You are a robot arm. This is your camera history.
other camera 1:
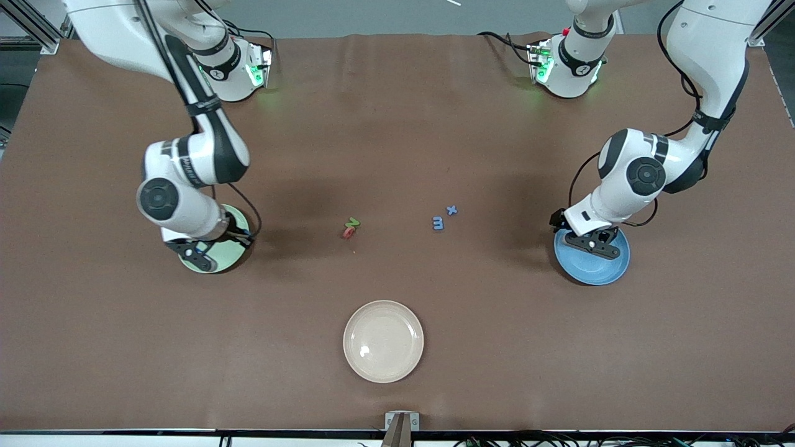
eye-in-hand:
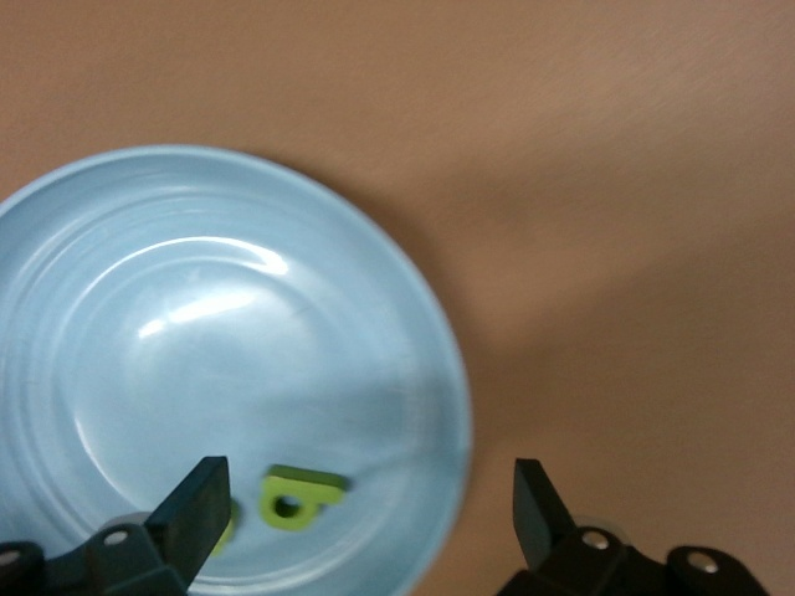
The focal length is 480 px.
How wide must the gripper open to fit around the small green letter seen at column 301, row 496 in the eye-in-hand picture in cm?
approx. 2.8 centimeters

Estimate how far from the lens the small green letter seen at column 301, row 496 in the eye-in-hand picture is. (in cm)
approx. 19.0 centimeters

